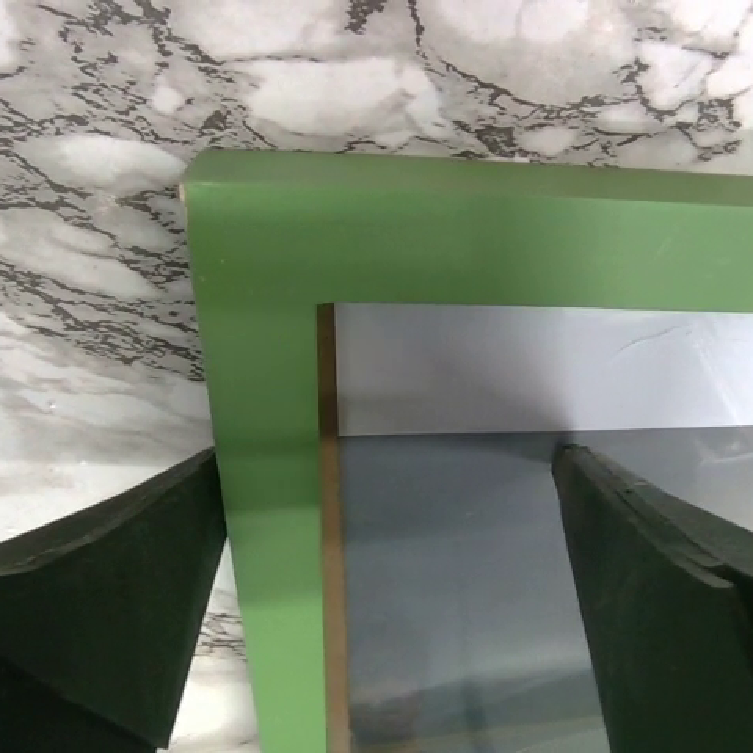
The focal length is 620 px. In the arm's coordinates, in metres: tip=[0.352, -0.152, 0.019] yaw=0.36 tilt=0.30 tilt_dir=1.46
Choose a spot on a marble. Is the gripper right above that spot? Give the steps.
Marble: at (68, 110)
Going straight down, the gripper lands at: (399, 455)
Error right in the image ≈ -0.053 m
Error up in the image ≈ 0.081 m
Image right, in the arm's axes = (cos(yaw), sin(yaw)) = (cos(0.36), sin(0.36)) = (0.936, 0.352)
Image up, in the arm's axes = (-sin(yaw), cos(yaw)) = (-0.352, 0.936)
Move = error right × image right + error up × image up = -0.053 × (0.936, 0.352) + 0.081 × (-0.352, 0.936) = (-0.078, 0.057) m
New position = tip + move = (0.352, -0.152) + (-0.078, 0.057) = (0.274, -0.095) m
Distance to move = √((-0.078)² + 0.057²) = 0.097 m
Lined up (within 0.02 m)? 0.097 ≥ 0.02, so no
